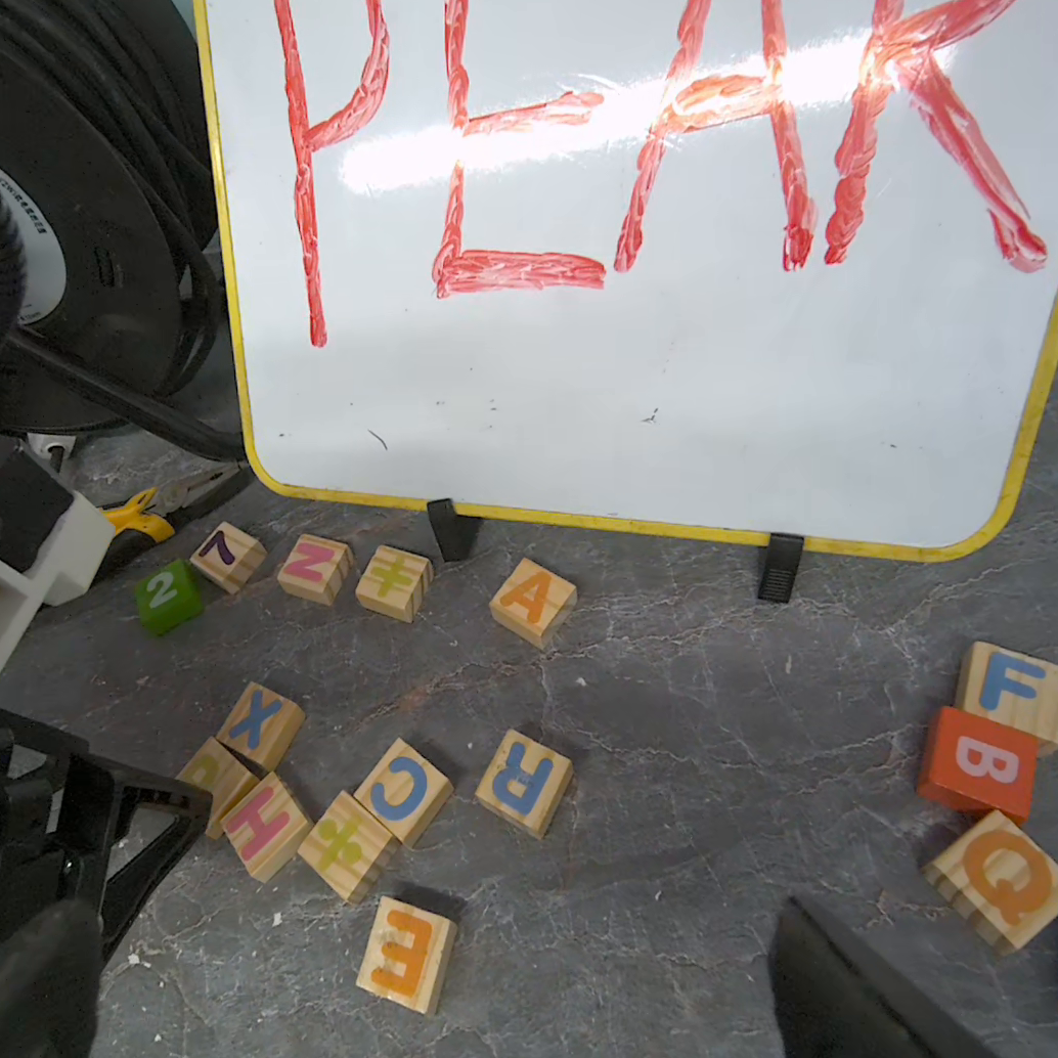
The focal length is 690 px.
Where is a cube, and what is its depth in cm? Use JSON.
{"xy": [979, 759], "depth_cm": 24.7}
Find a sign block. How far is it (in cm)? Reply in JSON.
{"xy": [1007, 887], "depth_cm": 22.5}
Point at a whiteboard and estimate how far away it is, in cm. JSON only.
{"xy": [577, 346], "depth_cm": 31.1}
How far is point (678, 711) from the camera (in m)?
0.29
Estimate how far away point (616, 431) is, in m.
0.32
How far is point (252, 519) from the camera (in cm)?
41.7
